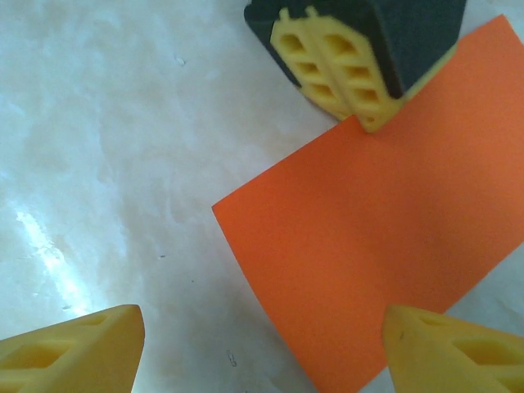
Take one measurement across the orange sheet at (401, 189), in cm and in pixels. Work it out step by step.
True size ≈ 9.0 cm
Edge pixels: (356, 120), (468, 289)
Size in pixels = √((468 - 356)² + (289 - 120)²) = 203 px
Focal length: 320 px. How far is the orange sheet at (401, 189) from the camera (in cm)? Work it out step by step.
Distance = focal length × true size / size in pixels = 320 × 9.0 / 203 = 14.2 cm
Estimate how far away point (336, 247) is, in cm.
13.8
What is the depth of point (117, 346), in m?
0.079
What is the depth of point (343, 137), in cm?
14.6
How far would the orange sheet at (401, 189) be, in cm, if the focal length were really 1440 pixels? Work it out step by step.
Distance = focal length × true size / size in pixels = 1440 × 9.0 / 203 = 63.8 cm
